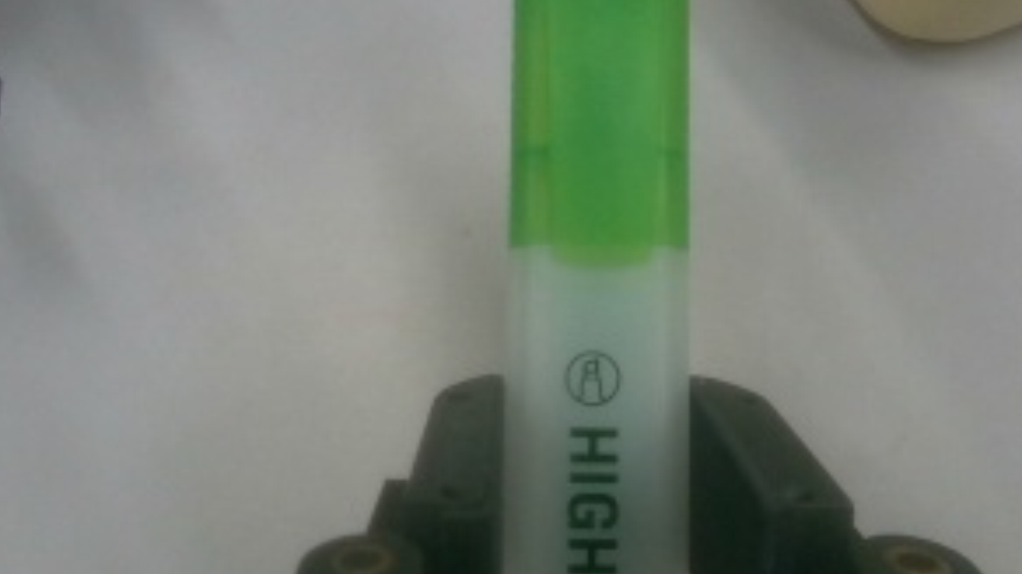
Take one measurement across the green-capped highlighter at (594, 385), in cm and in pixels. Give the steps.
Real span ≈ 2.0 cm
Opposite edges: (509, 385), (687, 385)
Span in the image = 687 - 509 = 178 px
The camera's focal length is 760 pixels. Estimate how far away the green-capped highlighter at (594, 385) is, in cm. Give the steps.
Distance = focal length · real span / span in the image = 760 · 2.0 / 178 = 8.5 cm
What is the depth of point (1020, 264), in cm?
16.1
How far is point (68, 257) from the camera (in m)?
0.17
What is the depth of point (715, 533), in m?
0.08
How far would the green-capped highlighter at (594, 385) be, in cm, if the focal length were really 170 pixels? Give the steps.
Distance = focal length · real span / span in the image = 170 · 2.0 / 178 = 1.9 cm
